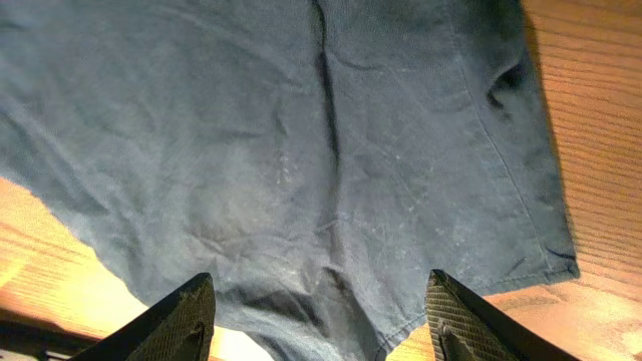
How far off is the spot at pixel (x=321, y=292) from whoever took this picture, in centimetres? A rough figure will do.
26 cm
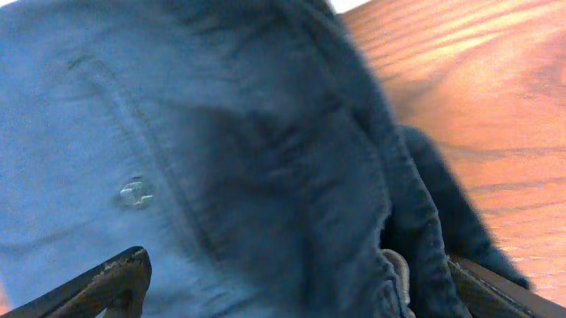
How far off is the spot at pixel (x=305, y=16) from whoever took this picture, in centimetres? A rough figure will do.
13 cm
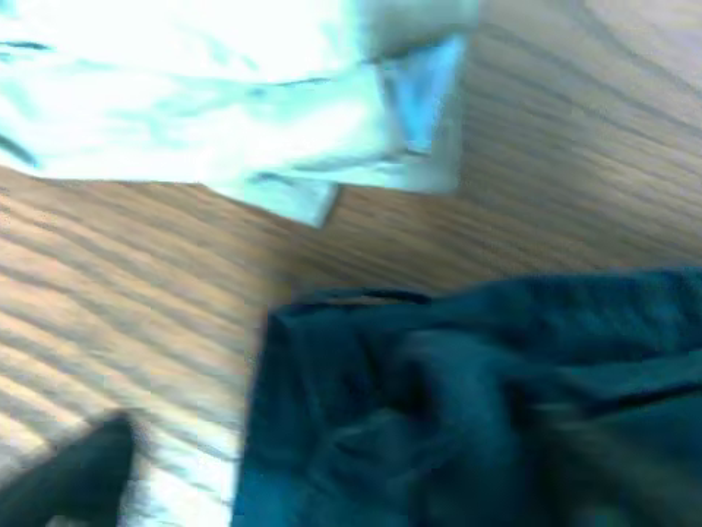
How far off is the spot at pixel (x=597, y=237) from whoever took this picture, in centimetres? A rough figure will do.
18 cm
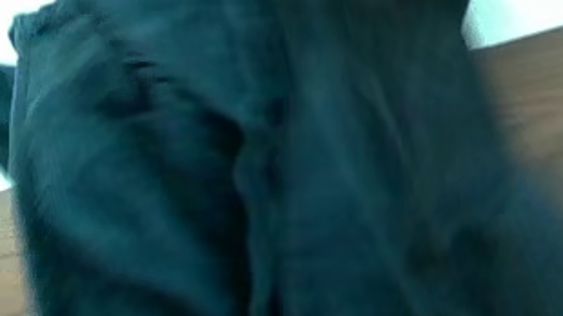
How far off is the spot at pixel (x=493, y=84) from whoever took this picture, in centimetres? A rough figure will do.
42 cm
